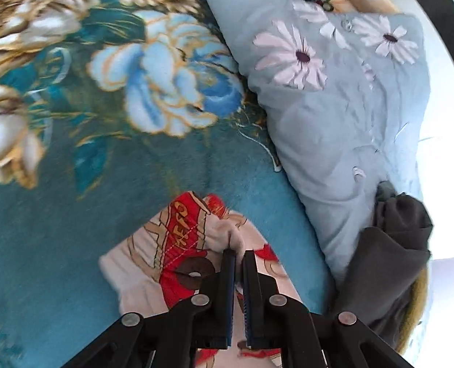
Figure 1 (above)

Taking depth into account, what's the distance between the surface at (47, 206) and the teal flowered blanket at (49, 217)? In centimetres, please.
0.9 cm

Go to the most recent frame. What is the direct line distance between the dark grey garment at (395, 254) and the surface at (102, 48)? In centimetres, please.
45.4 cm

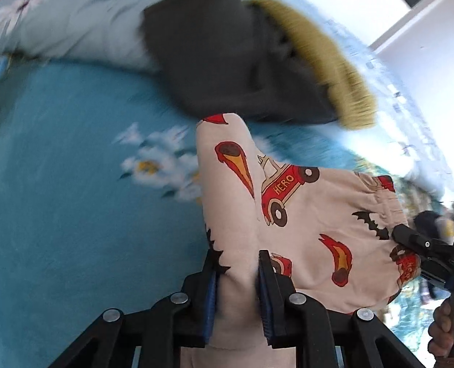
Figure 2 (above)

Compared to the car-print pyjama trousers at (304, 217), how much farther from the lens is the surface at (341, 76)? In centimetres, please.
9.0 cm

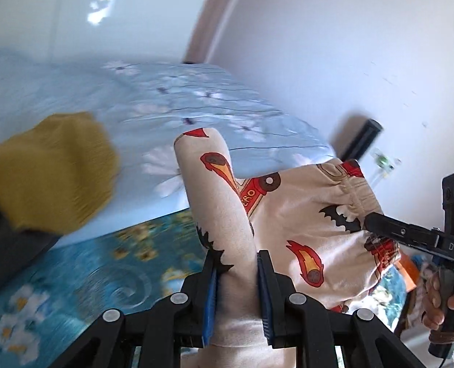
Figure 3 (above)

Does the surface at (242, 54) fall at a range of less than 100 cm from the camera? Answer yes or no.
no

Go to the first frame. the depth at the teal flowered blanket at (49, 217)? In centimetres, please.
13.6 cm

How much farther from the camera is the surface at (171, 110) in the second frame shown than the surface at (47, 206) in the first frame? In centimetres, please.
13.3 cm

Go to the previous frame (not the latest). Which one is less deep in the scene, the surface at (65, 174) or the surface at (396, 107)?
the surface at (65, 174)

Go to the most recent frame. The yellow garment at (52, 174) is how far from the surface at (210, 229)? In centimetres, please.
39.4 cm

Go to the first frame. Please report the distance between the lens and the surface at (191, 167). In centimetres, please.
22.0 cm

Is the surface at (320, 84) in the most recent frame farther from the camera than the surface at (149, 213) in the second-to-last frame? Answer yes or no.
yes

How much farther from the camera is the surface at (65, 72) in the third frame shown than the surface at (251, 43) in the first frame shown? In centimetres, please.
52.2 cm

